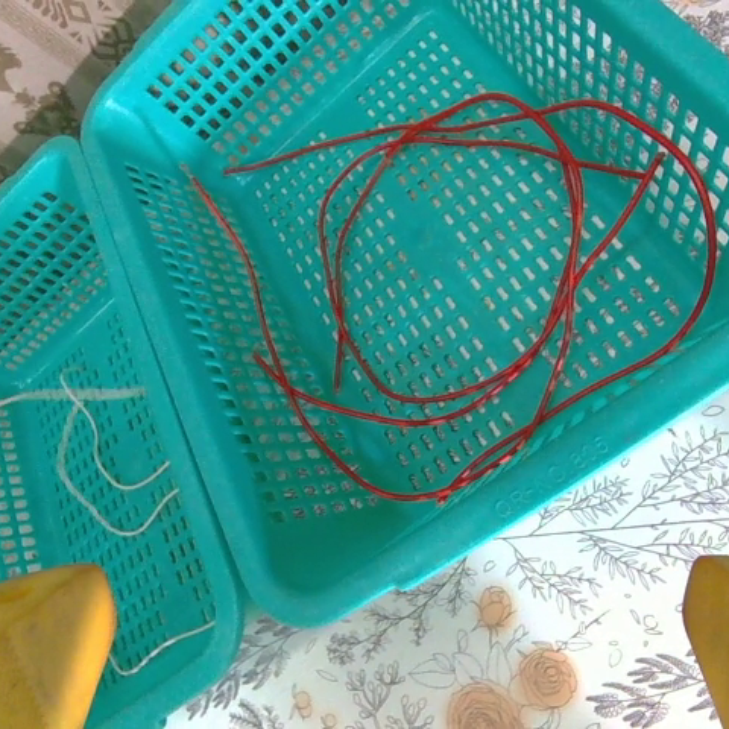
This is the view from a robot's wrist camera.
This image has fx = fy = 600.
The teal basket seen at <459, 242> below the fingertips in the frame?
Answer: No.
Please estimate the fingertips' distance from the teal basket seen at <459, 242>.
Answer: 11.1 inches.
